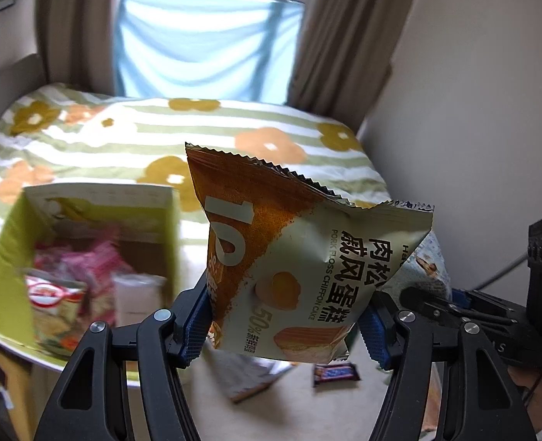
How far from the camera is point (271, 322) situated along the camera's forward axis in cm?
9.0

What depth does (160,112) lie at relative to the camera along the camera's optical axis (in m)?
0.904

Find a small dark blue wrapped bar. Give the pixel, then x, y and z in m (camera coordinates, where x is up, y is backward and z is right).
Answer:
(335, 372), at (-0.223, -0.287, 0.090)

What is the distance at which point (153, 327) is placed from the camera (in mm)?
72

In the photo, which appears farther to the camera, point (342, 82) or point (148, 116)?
point (342, 82)

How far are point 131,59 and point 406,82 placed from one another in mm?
1528

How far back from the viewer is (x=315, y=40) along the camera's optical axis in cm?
93.0

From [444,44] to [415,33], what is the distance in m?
0.223

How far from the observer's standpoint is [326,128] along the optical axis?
110.9 cm

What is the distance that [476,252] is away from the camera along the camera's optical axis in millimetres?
589

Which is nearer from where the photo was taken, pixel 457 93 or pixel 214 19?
pixel 457 93

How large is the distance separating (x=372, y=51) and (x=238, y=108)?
794mm

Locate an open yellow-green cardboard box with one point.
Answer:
[11,249]

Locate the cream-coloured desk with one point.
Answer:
(285,421)

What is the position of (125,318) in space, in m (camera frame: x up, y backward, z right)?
(-0.131, -0.252, -0.193)

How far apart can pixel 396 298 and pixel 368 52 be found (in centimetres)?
132.1

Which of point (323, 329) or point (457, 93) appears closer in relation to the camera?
point (323, 329)

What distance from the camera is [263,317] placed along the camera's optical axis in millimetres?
89

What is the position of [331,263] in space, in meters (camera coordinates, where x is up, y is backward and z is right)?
(-0.015, -0.078, 0.020)

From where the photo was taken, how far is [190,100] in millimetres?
1002
